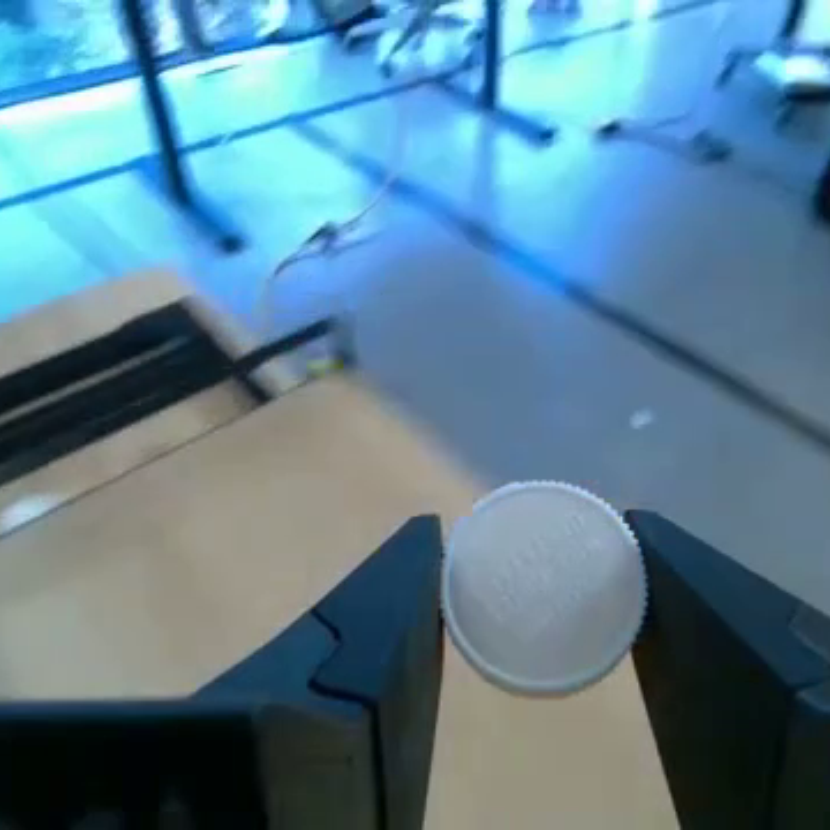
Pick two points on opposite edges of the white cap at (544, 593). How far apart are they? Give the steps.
Actual size ≈ 2.6 cm
Edges: (544, 483), (544, 692)
Size in the image = 692 − 483 = 209 px
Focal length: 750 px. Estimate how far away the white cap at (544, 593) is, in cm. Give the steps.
Distance from the camera = focal length × actual size / size in the image = 750 × 2.6 / 209 = 9.3 cm
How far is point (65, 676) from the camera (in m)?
0.272
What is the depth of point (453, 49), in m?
3.582
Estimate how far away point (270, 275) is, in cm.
227.3
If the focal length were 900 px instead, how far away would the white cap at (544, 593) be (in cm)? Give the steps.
Distance from the camera = focal length × actual size / size in the image = 900 × 2.6 / 209 = 11.2 cm
